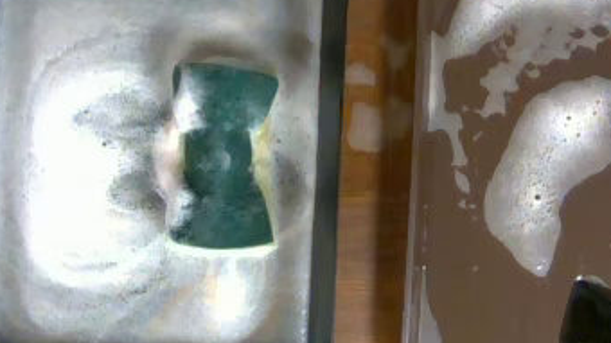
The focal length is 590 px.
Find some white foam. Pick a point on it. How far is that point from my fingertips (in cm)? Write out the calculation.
Where the fingertips would meet: at (273, 317), depth ≈ 9.5 cm
White foam: at (559, 148), depth ≈ 32.3 cm
Ahead = object depth - fingertip depth = 32.3 - 9.5 = 22.8 cm
Right of the fingertips ≈ 15.7 cm
Down from the fingertips ≈ -1.3 cm
Straight-line distance = sqrt(ahead^2 + right^2 + down^2) = sqrt(22.8^2 + 15.7^2 + (-1.3)^2) = 27.7 cm
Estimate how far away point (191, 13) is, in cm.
31.1
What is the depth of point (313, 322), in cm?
31.0
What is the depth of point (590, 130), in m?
0.324
